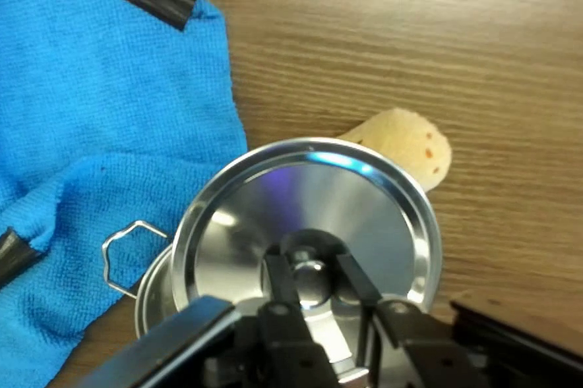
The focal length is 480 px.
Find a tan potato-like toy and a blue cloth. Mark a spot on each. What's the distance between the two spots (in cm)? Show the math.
Tan potato-like toy: pixel (398, 132), depth ≈ 19.9 cm
Blue cloth: pixel (31, 116), depth ≈ 22.8 cm
Offset in the image plane ≈ 16.3 cm
Depth offset = 22.8 - 19.9 = 2.9 cm
Total distance = √(offset in the image plane² + depth offset²) = √(16.3² + 2.9²) = 16.6 cm
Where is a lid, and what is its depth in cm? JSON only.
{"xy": [306, 183], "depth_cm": 17.9}
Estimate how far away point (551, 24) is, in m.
0.22
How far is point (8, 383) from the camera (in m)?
0.27
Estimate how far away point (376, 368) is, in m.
0.11
